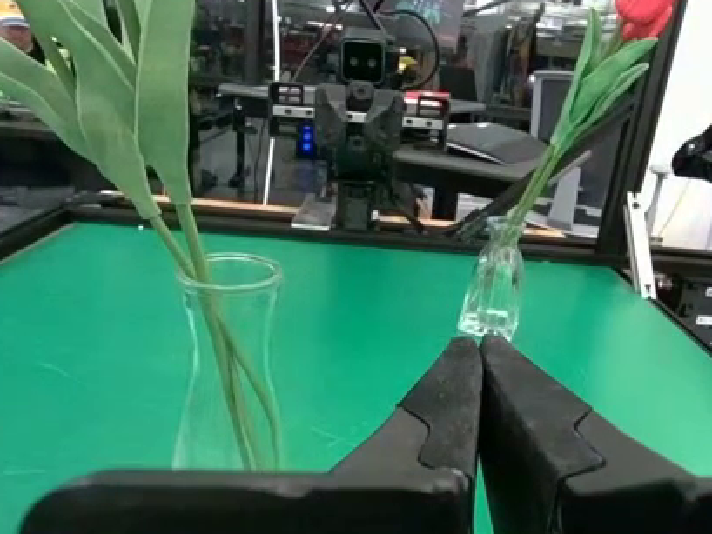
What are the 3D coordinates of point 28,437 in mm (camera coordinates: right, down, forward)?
(-199, 105, 373)

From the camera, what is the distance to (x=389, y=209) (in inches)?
32.52

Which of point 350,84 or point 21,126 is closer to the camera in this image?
point 350,84

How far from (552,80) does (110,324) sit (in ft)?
6.777

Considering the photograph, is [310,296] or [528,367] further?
[310,296]

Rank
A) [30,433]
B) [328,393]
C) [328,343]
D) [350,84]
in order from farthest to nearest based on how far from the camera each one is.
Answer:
[350,84] > [328,343] > [328,393] > [30,433]

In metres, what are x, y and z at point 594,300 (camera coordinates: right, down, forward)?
(0.286, 0.040, 0.646)

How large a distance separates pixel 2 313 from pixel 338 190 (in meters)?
0.389

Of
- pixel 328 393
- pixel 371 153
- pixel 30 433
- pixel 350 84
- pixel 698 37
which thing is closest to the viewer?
pixel 30 433

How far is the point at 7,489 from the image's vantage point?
1.090 ft

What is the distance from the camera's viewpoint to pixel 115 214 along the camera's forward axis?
0.773 metres

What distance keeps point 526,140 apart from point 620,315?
2.764ft

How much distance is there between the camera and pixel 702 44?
2.802 metres

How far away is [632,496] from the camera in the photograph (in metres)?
0.041

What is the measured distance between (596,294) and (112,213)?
62.6 cm

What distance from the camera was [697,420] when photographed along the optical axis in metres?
0.422

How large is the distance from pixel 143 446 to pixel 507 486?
0.337 metres

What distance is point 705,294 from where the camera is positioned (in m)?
0.758

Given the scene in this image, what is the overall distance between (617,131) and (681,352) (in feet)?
1.057

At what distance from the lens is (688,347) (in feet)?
1.788

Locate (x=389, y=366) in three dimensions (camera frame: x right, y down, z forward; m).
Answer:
(0.029, 0.083, 0.475)

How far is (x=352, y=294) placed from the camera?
2.016 ft

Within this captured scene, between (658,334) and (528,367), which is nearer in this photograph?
(528,367)
